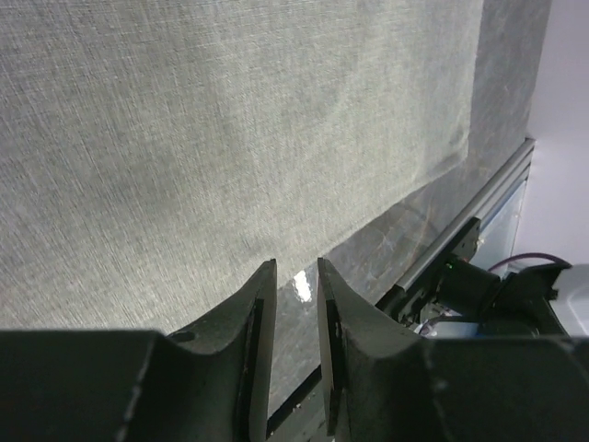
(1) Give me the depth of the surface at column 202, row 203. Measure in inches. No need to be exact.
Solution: 7 in
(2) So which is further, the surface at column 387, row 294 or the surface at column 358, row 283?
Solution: The surface at column 387, row 294
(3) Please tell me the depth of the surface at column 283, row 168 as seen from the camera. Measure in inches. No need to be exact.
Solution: 9 in
